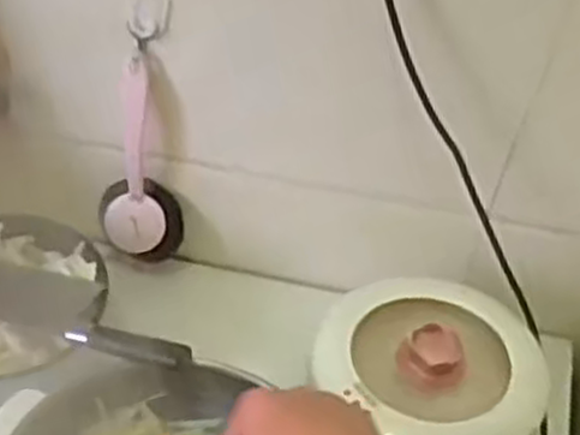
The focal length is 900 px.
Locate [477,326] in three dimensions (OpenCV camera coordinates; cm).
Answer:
(16.6, 10.1, 85.8)

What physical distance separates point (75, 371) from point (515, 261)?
0.564 metres

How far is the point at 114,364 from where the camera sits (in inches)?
31.19

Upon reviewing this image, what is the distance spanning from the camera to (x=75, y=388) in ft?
2.507

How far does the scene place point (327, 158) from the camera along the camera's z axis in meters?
0.885

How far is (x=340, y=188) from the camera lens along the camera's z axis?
2.968 ft

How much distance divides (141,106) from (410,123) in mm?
250

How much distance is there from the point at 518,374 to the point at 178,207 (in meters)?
0.375

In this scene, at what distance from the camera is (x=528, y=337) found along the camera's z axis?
0.850m

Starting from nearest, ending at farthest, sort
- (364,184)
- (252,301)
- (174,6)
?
(174,6) → (364,184) → (252,301)

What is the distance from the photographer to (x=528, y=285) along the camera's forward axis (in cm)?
110.1

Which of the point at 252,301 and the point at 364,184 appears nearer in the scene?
the point at 364,184

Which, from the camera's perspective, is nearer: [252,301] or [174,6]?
[174,6]

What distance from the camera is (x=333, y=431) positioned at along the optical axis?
54.2cm

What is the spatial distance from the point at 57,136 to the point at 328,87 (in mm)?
288

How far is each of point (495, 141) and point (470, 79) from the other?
0.218 feet

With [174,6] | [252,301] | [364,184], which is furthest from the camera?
[252,301]

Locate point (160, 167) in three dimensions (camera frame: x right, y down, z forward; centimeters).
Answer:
(-13.6, -5.1, 94.5)

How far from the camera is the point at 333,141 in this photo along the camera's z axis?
0.864 metres

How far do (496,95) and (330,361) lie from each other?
26.2 centimetres

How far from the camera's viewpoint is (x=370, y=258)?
37.57 inches

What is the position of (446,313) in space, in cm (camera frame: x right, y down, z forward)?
(13.9, 9.0, 86.2)

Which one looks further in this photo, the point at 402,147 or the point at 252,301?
the point at 252,301
